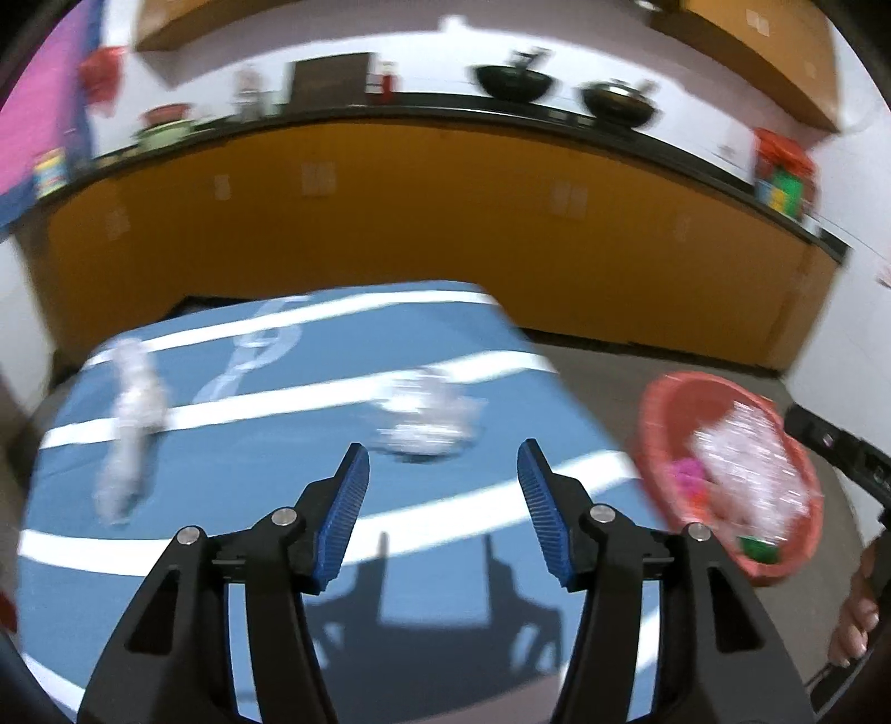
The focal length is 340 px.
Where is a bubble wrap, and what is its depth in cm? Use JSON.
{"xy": [425, 411], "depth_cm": 22.5}
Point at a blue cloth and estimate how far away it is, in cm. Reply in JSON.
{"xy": [468, 622], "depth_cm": 14.8}
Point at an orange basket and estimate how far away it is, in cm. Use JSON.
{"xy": [679, 403], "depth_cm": 35.3}
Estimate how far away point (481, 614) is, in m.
0.153
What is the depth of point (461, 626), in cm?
14.6
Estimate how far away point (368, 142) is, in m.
0.843
